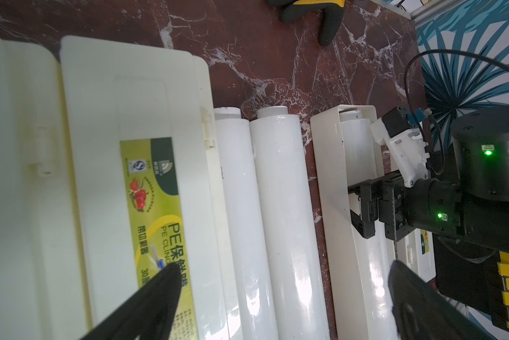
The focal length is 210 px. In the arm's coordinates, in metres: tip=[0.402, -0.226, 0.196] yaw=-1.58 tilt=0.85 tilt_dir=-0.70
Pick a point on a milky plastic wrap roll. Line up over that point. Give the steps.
Milky plastic wrap roll: at (281, 171)
Where the gripper would land: (219, 234)
Gap right in the picture ≈ 0.082 m
Gap up in the picture ≈ 0.050 m
Picture right, in the arm's axes = (cos(yaw), sin(yaw)) = (cos(-1.58), sin(-1.58)) = (-0.009, -1.000)
Picture up, in the arm's axes = (-sin(yaw), cos(yaw)) = (1.000, -0.009)
Move = gap right × picture right + gap up × picture up = 0.082 × (-0.009, -1.000) + 0.050 × (1.000, -0.009) = (0.049, -0.082) m
New position = tip + move = (0.402, -0.226) + (0.049, -0.082) = (0.451, -0.308) m
Distance to move = √(0.049² + (-0.082)²) = 0.096 m
Lined up before moving (within 0.02 m)? 0.096 ≥ 0.02, so no
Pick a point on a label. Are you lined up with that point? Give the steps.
Label: at (147, 155)
Where the gripper would land: (219, 234)
Gap right in the picture ≈ -0.052 m
Gap up in the picture ≈ 0.055 m
Picture right, in the arm's axes = (cos(yaw), sin(yaw)) = (cos(-1.58), sin(-1.58)) = (-0.009, -1.000)
Picture up, in the arm's axes = (-sin(yaw), cos(yaw)) = (1.000, -0.009)
Move = gap right × picture right + gap up × picture up = -0.052 × (-0.009, -1.000) + 0.055 × (1.000, -0.009) = (0.055, 0.052) m
New position = tip + move = (0.402, -0.226) + (0.055, 0.052) = (0.457, -0.174) m
Distance to move = √(0.055² + 0.052²) = 0.076 m
Lined up (within 0.02 m)? 0.076 ≥ 0.02, so no
